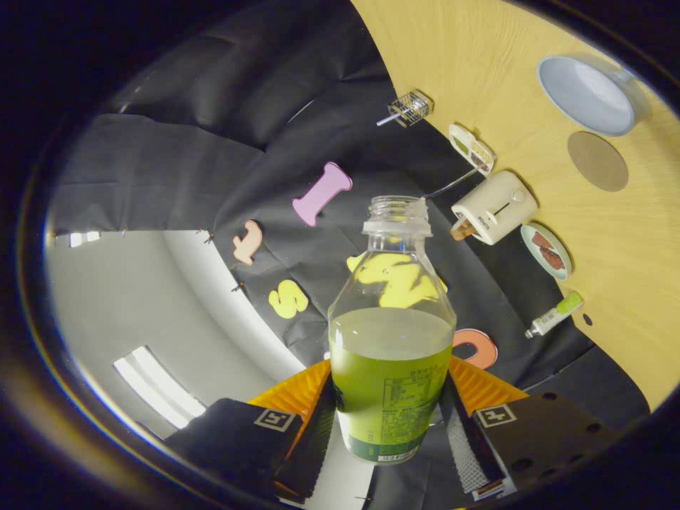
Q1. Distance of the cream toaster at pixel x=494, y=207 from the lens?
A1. 38.6 centimeters

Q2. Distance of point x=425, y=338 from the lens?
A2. 8.3 centimeters

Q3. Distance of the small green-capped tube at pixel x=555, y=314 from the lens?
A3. 38.7 centimeters

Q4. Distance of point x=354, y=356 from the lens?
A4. 8.8 centimeters

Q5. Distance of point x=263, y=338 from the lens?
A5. 126.8 centimeters

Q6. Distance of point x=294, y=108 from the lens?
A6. 81.7 centimeters

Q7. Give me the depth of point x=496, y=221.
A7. 39.0 centimeters

